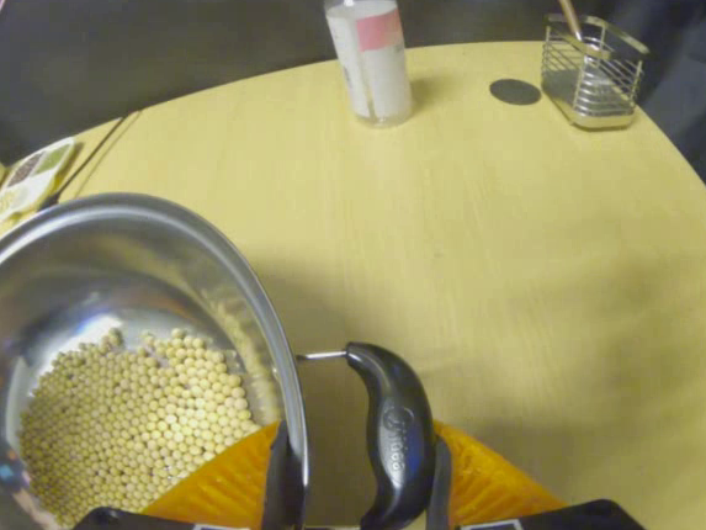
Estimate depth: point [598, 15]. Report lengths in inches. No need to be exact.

14 in

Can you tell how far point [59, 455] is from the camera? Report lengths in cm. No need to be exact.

18 cm

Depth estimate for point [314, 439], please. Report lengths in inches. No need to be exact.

9 in

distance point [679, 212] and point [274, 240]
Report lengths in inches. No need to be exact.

14 in

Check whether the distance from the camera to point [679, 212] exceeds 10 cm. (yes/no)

yes

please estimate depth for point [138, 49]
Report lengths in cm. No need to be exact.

41 cm

